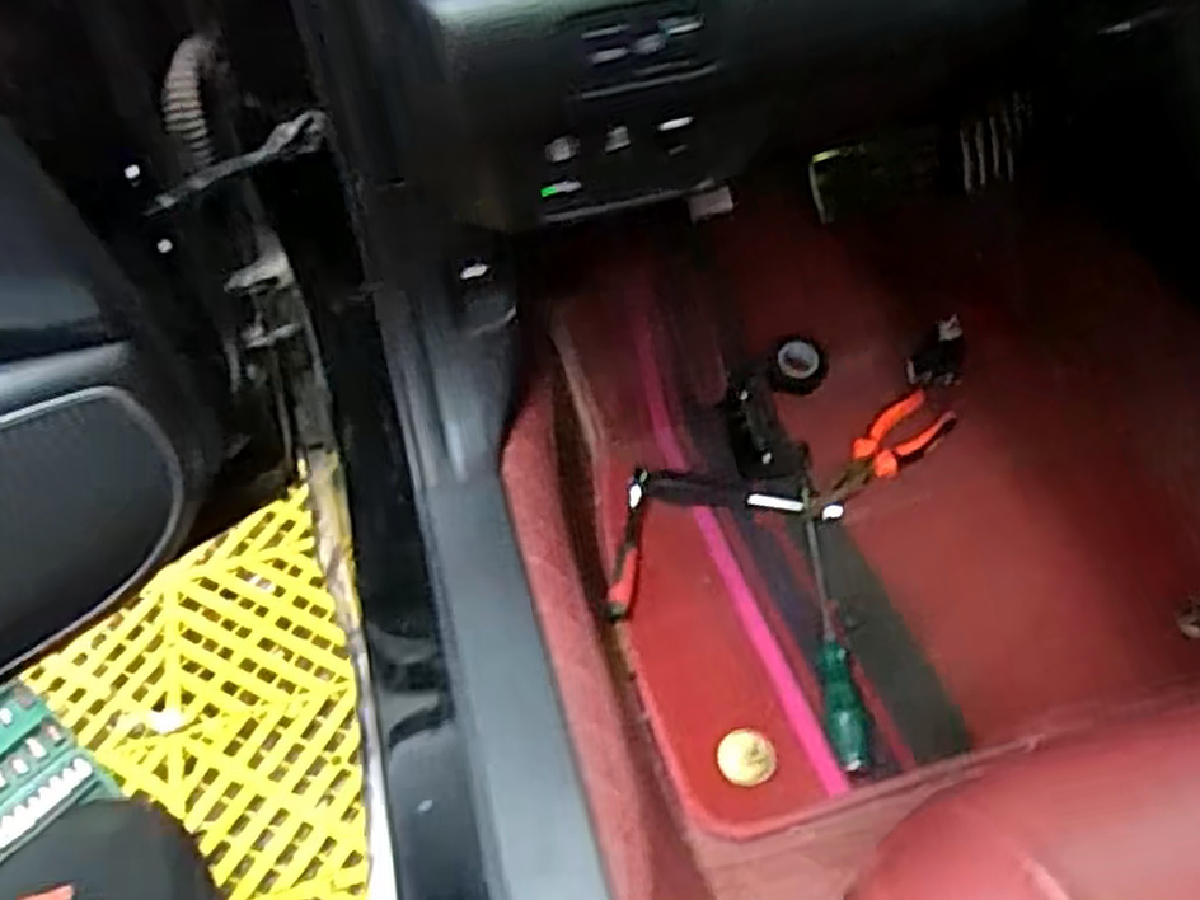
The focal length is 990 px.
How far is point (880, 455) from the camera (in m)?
0.854
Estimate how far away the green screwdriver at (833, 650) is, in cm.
76.8
